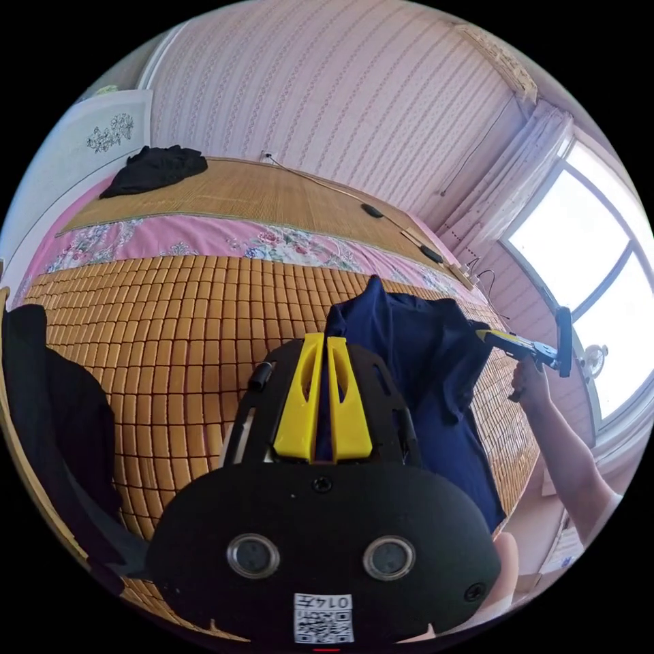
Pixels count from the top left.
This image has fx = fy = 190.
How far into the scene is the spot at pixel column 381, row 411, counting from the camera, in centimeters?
7.4 centimeters.

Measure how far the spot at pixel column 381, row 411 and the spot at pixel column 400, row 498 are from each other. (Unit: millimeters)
Best guess: 37 millimeters.

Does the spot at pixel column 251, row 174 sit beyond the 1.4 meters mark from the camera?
No

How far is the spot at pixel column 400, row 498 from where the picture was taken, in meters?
Somewhere near 0.041 meters.

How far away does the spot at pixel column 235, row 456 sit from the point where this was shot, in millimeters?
Close to 56 millimeters.

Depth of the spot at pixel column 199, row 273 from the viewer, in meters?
Somewhere near 0.358 meters.

